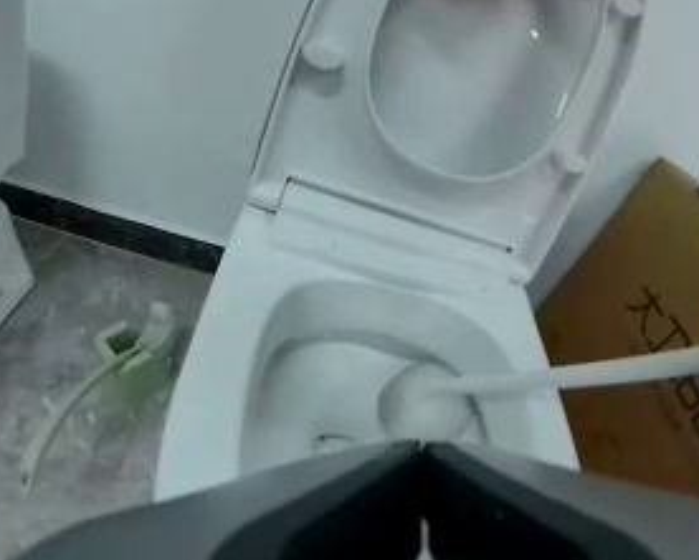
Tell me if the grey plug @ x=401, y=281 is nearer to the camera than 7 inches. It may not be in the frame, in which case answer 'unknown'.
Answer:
unknown
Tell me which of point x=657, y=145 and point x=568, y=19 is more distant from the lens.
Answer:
point x=657, y=145
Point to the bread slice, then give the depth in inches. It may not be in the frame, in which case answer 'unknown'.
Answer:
unknown
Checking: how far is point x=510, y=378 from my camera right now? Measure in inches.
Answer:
approx. 13.6 inches
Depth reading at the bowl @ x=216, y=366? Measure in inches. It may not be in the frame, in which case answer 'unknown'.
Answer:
approx. 11.4 inches
